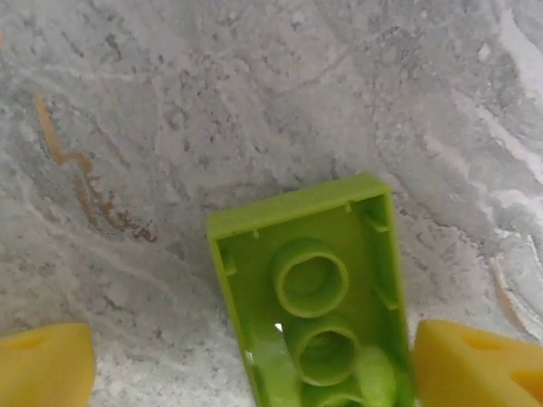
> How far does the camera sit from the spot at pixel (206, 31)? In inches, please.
It's 3.0 in away.
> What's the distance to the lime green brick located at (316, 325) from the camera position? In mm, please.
Its depth is about 90 mm.
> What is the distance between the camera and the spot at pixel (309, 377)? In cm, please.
The camera is 9.3 cm from the spot at pixel (309, 377).
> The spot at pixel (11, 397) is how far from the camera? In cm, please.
About 6.4 cm from the camera.
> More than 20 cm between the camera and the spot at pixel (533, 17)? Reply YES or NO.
NO
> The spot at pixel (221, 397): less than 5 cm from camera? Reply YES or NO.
NO
